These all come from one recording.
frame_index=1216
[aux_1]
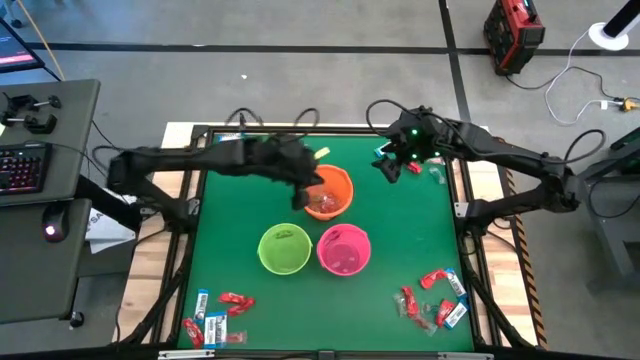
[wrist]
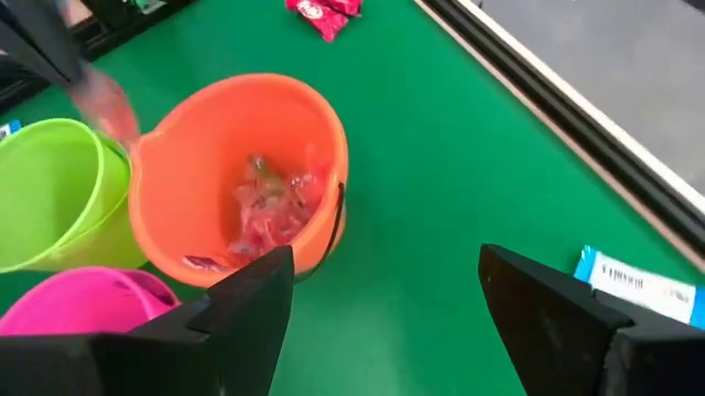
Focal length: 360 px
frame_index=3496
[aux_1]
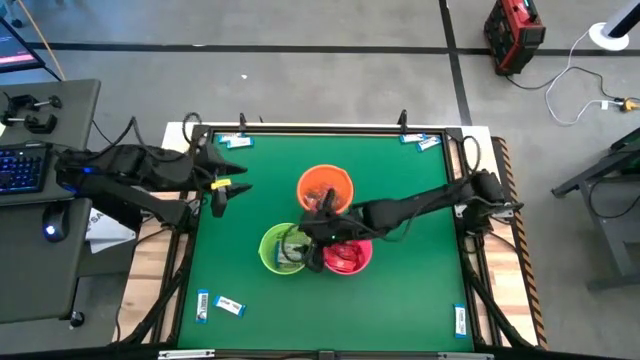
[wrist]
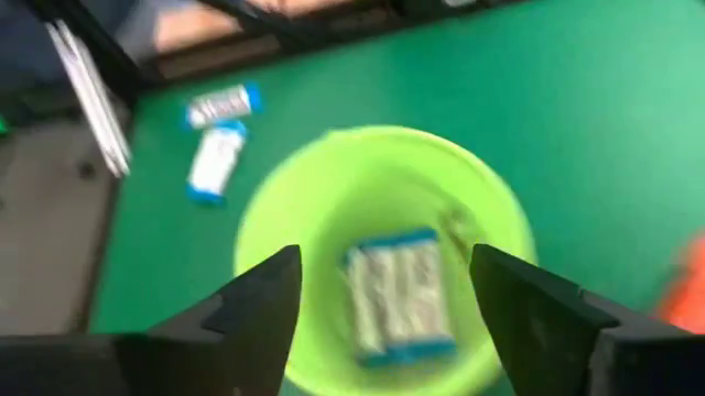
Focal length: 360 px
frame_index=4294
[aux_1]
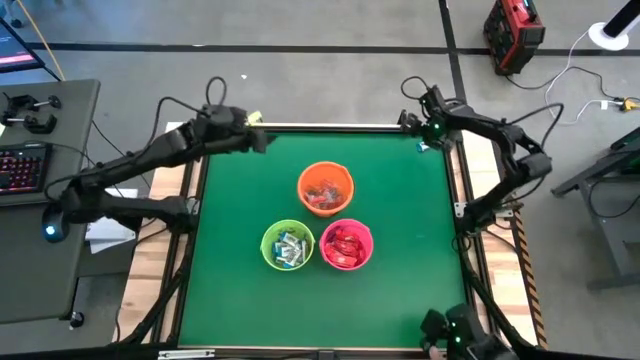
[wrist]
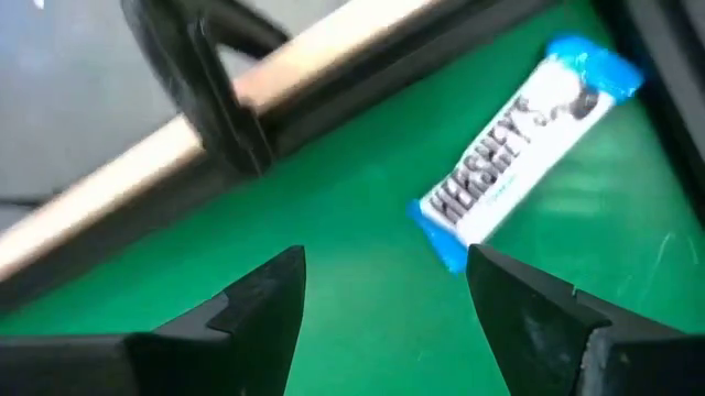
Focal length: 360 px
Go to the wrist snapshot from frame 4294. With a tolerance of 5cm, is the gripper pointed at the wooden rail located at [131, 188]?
no
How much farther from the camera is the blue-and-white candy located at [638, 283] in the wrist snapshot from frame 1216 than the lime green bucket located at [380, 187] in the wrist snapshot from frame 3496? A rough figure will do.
4cm
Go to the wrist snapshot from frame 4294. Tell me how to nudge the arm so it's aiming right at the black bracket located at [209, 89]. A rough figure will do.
left 7cm, up 5cm
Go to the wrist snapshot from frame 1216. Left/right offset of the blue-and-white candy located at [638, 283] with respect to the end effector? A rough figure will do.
right 22cm
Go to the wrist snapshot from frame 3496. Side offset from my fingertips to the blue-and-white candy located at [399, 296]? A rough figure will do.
right 2cm
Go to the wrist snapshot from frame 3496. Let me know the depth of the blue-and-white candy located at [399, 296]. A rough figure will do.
around 26cm
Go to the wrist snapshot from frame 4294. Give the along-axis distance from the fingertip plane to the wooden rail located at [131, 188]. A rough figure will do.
around 8cm
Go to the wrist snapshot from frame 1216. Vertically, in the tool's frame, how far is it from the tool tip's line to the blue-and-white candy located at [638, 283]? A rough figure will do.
down 11cm
